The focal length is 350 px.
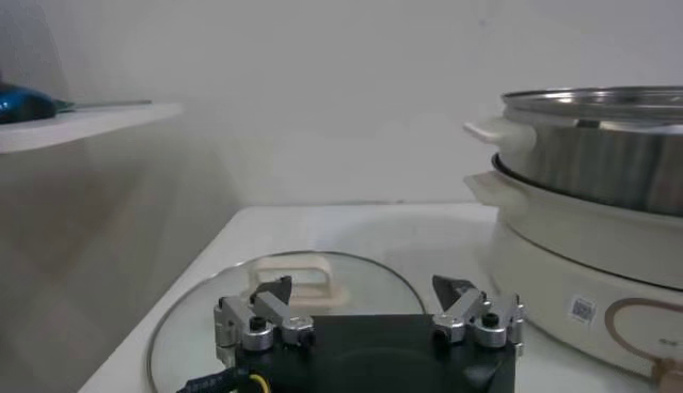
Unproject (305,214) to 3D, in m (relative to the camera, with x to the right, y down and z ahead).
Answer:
(-0.073, 0.026, 0.656)

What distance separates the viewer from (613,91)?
0.440 metres

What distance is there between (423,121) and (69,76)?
65.3cm

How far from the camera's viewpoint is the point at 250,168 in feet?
2.244

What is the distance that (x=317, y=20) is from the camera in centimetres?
59.6

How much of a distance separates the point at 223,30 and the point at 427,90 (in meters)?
0.373

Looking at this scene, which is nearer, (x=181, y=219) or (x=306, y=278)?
(x=306, y=278)

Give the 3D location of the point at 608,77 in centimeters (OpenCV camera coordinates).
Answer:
(46.5, -21.5, 61.1)

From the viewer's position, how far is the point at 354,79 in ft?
2.055

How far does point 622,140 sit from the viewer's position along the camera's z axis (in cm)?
24.8

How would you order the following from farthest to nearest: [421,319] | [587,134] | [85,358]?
[85,358] > [587,134] > [421,319]

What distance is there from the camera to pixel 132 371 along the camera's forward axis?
1.019 feet

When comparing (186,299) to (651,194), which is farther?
(186,299)

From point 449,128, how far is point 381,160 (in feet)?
0.456

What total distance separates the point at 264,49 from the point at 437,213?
16.71 inches

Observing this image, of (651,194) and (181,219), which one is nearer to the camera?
(651,194)

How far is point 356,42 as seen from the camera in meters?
0.606

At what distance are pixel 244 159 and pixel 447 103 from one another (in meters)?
0.395

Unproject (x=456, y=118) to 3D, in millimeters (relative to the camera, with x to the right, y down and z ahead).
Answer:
(205, -150, 643)

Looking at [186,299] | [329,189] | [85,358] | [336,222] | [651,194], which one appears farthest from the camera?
[85,358]

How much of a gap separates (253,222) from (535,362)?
0.470 m

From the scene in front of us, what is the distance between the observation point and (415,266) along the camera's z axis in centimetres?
47.1

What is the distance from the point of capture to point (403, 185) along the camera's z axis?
68.7cm
